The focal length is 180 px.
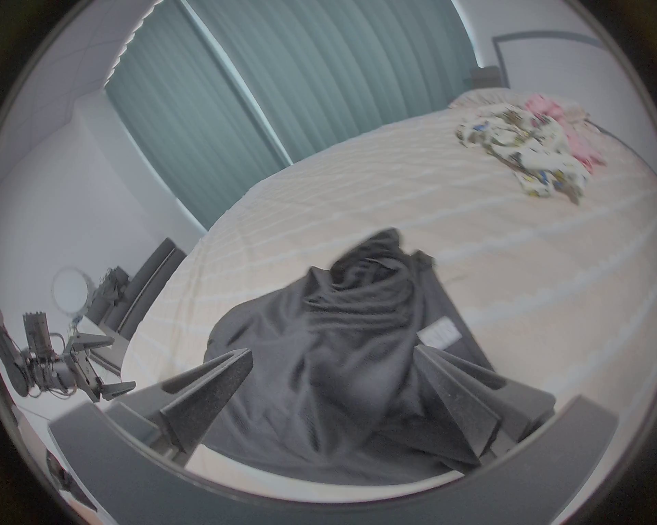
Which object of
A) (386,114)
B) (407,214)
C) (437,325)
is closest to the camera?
(437,325)

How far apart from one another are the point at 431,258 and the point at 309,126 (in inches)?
59.95

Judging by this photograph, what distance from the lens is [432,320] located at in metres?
0.139

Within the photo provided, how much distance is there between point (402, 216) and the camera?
0.256 meters

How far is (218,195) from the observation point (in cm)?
173.1

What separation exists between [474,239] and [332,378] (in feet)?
0.694

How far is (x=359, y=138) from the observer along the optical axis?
2.827 ft

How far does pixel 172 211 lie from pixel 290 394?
8.337ft

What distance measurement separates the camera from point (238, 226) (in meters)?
0.620

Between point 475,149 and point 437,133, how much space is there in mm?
233

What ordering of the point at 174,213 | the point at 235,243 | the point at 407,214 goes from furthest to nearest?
1. the point at 174,213
2. the point at 235,243
3. the point at 407,214

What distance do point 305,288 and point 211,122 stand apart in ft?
6.243

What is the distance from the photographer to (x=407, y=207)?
0.863ft

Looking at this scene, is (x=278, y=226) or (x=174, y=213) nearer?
(x=278, y=226)

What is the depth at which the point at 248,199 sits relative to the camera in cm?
94.7

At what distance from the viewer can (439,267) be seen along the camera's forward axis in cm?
17.3

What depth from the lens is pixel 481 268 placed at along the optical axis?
0.147m

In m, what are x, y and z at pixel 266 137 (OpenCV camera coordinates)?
(-0.525, -1.072, 1.279)

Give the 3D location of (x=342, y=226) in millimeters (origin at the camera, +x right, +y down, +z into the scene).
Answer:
(25, -64, 308)

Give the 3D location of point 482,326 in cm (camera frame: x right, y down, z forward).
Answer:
(13.2, 5.4, 11.6)

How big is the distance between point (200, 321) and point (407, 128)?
1021 mm

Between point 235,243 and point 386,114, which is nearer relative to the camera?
point 235,243

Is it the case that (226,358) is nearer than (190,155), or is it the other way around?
(226,358)
